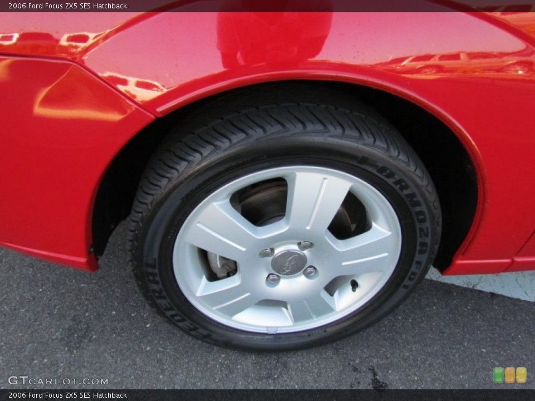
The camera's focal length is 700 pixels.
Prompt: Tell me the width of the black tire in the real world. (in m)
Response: 0.52 m

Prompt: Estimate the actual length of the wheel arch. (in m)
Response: 0.70 m

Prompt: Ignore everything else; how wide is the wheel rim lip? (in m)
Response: 0.43 m

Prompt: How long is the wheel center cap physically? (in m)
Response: 0.07 m

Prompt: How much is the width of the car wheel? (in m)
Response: 0.57 m

